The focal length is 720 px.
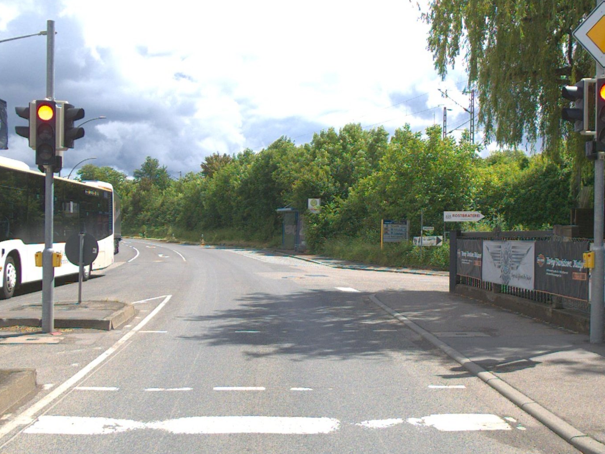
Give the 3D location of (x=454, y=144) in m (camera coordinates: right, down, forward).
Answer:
(7.89, -4.08, 37.22)

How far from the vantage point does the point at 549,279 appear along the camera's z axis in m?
11.4

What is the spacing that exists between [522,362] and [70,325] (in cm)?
635

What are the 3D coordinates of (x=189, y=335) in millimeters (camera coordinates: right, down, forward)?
(-1621, 1496, 10332)

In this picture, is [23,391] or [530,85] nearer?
[23,391]

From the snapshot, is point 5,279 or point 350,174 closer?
point 5,279

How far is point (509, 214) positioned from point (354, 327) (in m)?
27.4

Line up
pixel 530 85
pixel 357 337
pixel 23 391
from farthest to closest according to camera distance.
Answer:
pixel 530 85 → pixel 357 337 → pixel 23 391

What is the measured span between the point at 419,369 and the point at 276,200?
54317 millimetres

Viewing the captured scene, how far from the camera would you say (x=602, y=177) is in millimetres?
22918

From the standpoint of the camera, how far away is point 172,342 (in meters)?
9.70

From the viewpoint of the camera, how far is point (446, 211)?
3362 cm

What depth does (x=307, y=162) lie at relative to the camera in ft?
164

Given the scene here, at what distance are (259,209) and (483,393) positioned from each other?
182 feet

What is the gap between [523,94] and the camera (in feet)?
64.0

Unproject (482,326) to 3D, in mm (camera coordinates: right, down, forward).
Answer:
(2731, 1447, 10834)

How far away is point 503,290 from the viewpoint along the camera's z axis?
48.0ft

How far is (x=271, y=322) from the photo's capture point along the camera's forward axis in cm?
1169

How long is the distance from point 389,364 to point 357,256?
97.4ft

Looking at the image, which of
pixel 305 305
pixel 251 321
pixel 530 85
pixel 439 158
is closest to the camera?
pixel 251 321

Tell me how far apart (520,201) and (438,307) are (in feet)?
80.6

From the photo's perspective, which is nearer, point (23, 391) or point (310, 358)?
point (23, 391)

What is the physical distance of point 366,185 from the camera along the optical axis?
3819 centimetres
